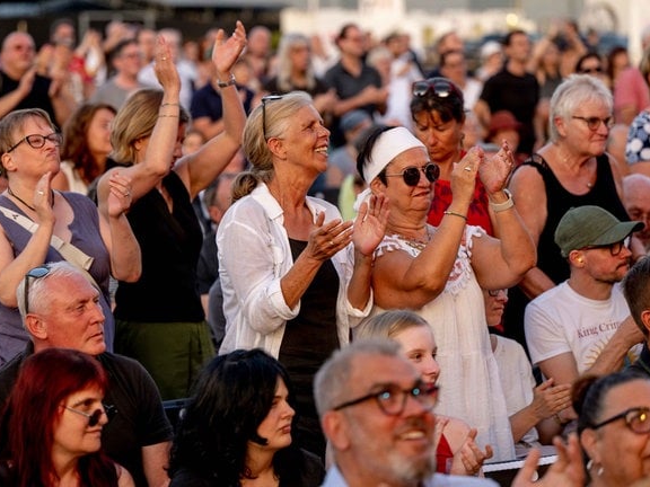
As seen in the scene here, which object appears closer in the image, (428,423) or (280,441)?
(428,423)

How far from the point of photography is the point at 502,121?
22.9 meters

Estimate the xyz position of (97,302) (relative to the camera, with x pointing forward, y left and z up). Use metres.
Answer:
(11.65, 0.85, -0.22)

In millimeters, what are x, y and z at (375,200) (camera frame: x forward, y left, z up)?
(11500, -185, 160)

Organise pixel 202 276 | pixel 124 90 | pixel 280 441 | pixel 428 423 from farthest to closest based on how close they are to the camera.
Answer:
1. pixel 124 90
2. pixel 202 276
3. pixel 280 441
4. pixel 428 423

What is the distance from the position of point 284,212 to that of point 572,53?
64.4 feet

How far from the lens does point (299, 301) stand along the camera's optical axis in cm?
1150

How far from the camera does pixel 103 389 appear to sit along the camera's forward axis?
10.3 m

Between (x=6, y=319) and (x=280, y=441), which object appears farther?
(x=6, y=319)

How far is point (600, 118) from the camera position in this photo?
47.9ft

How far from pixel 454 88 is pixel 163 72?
4.41 ft

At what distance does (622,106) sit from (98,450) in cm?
1272

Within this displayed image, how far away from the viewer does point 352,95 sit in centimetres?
2836

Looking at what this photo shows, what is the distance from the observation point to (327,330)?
12.0 meters

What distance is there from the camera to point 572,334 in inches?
531

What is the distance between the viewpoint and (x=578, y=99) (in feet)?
48.3

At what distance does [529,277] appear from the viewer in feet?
47.3

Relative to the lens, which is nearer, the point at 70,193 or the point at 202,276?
the point at 70,193

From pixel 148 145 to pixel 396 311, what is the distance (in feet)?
9.00

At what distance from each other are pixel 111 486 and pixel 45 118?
9.31 ft

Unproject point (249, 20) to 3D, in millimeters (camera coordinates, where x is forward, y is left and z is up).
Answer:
(63730, 1530, 4544)

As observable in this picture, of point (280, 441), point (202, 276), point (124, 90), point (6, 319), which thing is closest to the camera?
point (280, 441)

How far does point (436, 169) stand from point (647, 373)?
1176 mm
